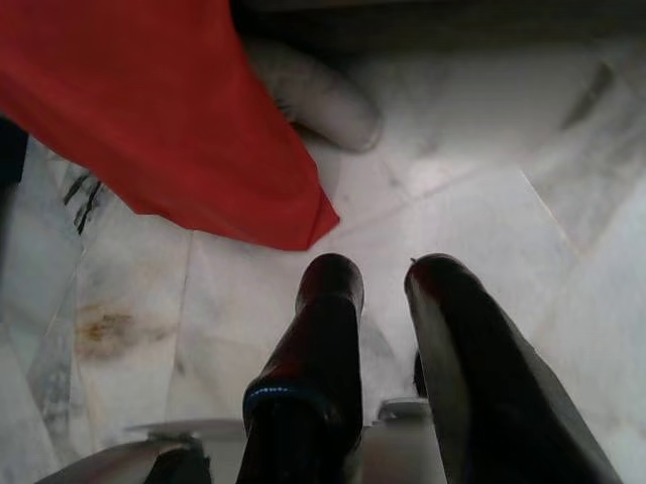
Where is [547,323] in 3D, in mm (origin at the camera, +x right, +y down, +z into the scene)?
(303, 114, 540)

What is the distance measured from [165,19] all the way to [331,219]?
40.5 cm

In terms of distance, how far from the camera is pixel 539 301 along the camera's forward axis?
21.48 inches

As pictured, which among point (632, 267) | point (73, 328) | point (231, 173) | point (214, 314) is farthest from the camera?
point (73, 328)

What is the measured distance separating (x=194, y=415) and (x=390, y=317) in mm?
405

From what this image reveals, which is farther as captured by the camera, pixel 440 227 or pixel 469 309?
pixel 440 227

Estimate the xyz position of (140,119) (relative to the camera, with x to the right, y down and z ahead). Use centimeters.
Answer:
(-15.7, -10.3, 35.3)

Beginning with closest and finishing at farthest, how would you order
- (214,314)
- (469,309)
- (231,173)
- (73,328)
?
(469,309) < (231,173) < (214,314) < (73,328)

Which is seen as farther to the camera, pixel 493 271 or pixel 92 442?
pixel 92 442

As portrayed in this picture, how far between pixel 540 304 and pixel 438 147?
0.859ft

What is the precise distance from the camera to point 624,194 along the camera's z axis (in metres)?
0.53

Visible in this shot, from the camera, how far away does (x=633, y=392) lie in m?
0.51

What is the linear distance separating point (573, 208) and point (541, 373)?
57.3cm

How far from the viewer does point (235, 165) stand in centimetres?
43.4

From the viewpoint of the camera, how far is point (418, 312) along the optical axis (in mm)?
93

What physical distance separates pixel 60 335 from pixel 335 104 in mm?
745

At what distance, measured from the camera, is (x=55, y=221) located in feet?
2.86

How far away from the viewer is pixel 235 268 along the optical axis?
0.72 m

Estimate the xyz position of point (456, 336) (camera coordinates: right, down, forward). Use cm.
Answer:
(2.3, 1.7, 6.8)

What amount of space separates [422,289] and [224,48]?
30.6cm

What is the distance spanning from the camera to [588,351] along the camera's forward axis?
1.716 feet

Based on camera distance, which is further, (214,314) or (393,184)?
(214,314)

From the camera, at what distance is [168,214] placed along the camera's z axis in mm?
677
